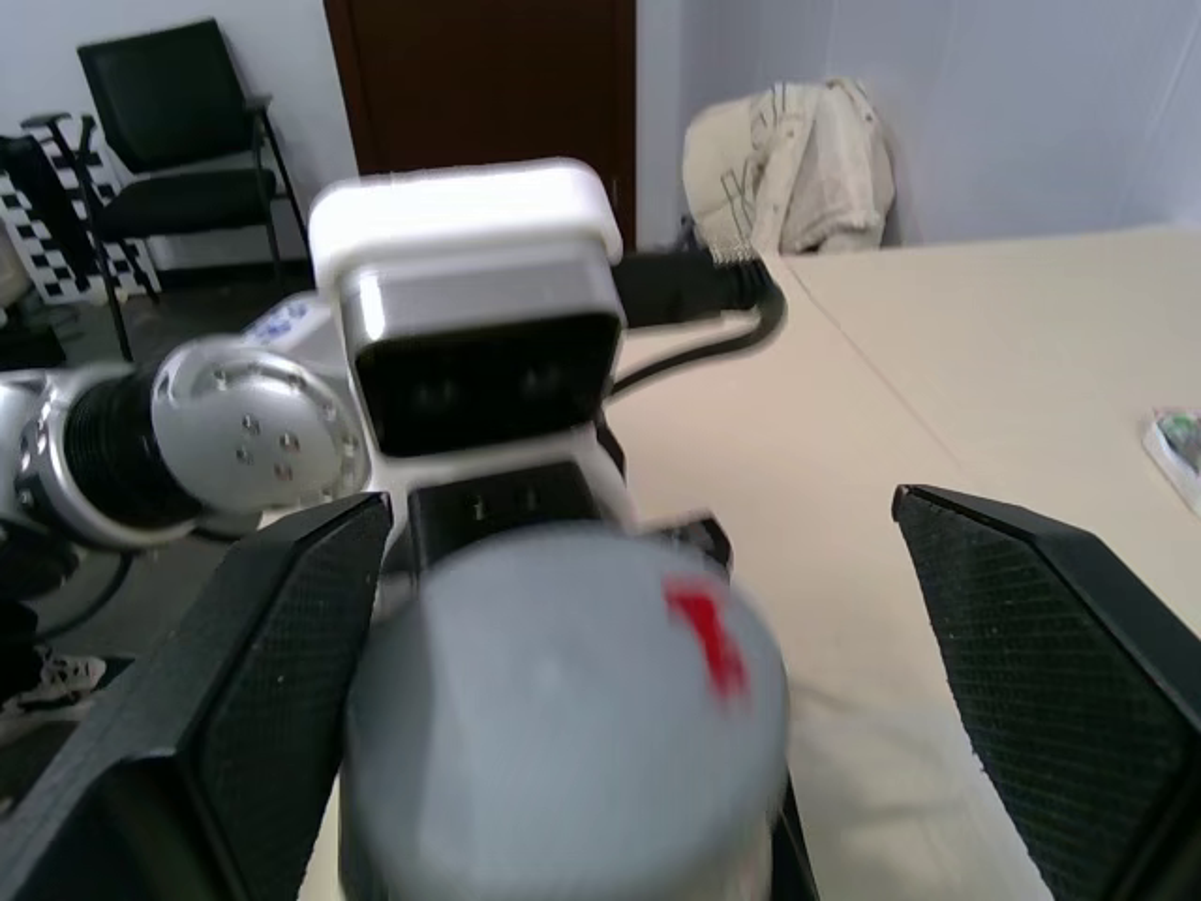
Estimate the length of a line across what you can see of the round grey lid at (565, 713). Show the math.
Actual span ≈ 4.7 cm
Opposite edges: (348, 713), (787, 713)
Span in pixels = 787 − 348 = 439 px
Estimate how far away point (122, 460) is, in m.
0.22
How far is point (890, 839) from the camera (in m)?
0.26
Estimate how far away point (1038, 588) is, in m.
0.07
